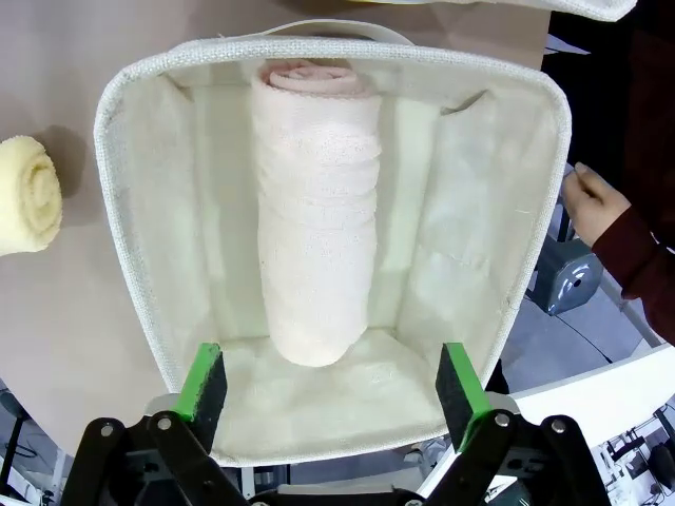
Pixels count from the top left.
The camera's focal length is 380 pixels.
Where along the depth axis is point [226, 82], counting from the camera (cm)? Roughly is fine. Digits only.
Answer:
21
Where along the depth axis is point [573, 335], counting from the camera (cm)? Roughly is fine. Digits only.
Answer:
162
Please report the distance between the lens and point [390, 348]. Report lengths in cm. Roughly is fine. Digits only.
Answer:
36
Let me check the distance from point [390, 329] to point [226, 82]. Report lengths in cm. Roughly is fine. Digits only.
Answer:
27
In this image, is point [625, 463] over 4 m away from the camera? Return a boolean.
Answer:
False
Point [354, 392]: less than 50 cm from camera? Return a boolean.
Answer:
True
